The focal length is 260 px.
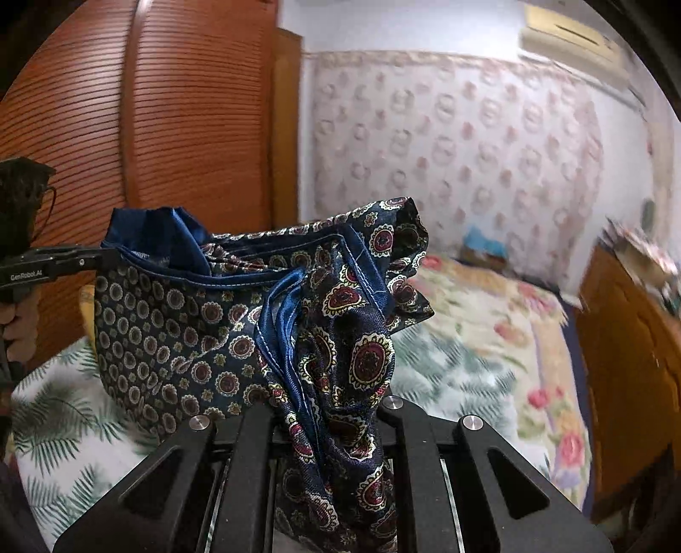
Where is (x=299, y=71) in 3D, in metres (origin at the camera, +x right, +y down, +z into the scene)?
(-0.277, -1.697, 1.600)

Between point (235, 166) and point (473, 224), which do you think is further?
point (473, 224)

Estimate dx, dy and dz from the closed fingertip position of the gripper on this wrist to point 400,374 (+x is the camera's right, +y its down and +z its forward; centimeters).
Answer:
(14.5, 16.7, 41.0)

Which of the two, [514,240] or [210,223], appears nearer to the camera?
[210,223]

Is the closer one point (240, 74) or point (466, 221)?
point (240, 74)

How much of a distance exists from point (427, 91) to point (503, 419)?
1.863 m

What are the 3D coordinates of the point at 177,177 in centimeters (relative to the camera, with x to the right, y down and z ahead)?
(-58.4, -39.1, 79.7)

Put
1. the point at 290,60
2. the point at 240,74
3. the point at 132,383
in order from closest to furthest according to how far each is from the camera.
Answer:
the point at 132,383
the point at 240,74
the point at 290,60

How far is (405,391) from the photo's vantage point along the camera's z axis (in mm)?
507

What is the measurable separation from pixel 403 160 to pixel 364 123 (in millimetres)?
404

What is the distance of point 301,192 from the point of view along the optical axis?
220.1 cm

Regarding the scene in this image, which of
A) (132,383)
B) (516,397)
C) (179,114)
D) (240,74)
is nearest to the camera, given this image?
(132,383)

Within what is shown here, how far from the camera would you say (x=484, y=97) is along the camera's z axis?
3.864ft

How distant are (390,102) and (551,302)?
1.608 m

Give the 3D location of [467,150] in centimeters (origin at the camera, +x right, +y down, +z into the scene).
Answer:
(88.3, -87.4, 142.6)

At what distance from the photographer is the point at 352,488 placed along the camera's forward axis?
0.068m

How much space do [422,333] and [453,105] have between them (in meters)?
1.566

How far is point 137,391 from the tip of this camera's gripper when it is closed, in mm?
135

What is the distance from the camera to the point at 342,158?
6.179 ft

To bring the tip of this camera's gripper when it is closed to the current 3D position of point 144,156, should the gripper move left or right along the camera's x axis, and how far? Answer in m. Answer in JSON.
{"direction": "left", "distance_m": 0.650}

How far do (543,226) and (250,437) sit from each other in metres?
1.931

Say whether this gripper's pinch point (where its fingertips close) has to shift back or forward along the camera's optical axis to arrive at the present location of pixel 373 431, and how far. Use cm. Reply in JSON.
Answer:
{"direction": "back", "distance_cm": 5.5}

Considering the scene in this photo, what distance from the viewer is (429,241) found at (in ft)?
5.969

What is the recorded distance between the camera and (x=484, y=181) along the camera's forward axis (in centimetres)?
145.4

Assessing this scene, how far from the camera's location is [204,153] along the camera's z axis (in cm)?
86.1

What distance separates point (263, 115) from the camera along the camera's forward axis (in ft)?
3.354

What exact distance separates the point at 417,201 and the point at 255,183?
1144 mm
